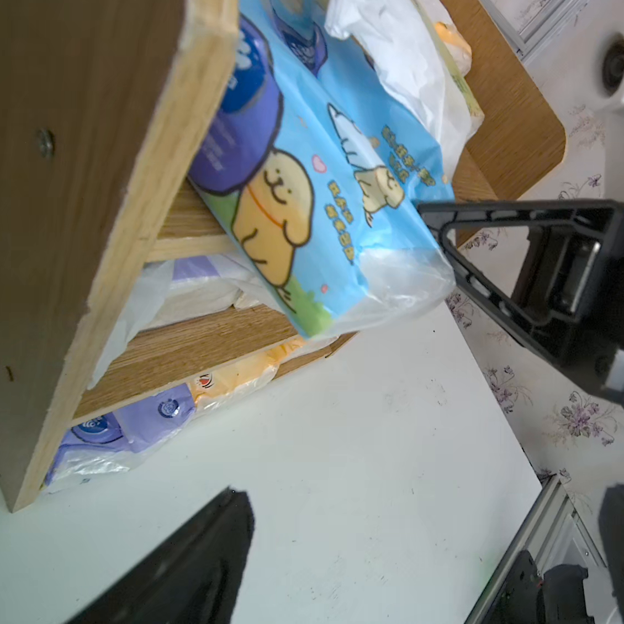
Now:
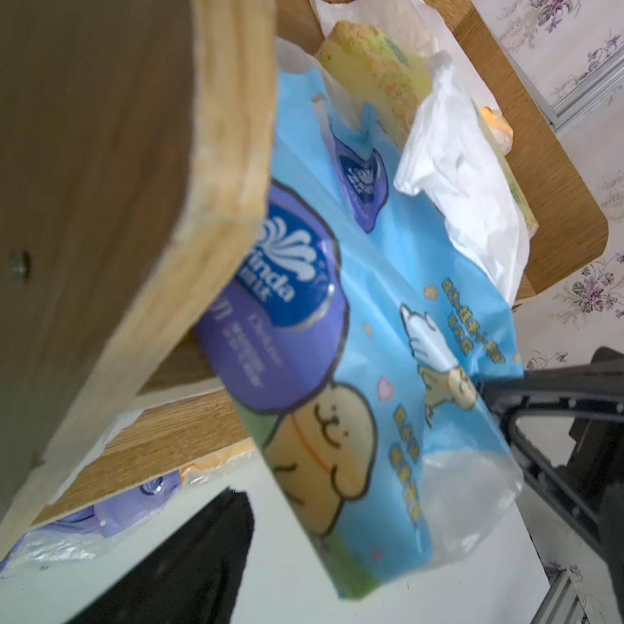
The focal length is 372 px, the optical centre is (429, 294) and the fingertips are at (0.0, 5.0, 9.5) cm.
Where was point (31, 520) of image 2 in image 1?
[73, 410]
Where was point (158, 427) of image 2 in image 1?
[169, 343]
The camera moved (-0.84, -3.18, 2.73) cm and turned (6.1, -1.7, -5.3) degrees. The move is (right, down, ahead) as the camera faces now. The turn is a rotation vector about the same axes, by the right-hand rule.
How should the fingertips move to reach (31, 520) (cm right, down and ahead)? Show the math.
In image 1: (73, 410)
Lens distortion: small
Without the rotation = (73, 410) rotated by (-6.1, 1.7, 5.3) degrees = (71, 417)
Shift in y = 417 - 520 = -103 px
Pixels from centre = 417 - 294 = 123 px
Depth = (focal length * move down - pixels from centre * move ahead) / shift = (372 * (-3.18) - 123 * 2.73) / (-103) = (-1182.96 - 335.79) / (-103) = -1518.75 / (-103) = 14.7 cm
Right of the camera ≈ -15.9 cm
Down from the camera ≈ 8.4 cm
Offset = (right, down, depth) - fingertips = (-15.9, 8.4, 14.7) - (0.0, 5.0, 9.5) = (-15.9, 3.4, 5.2) cm
Between the fingers? no
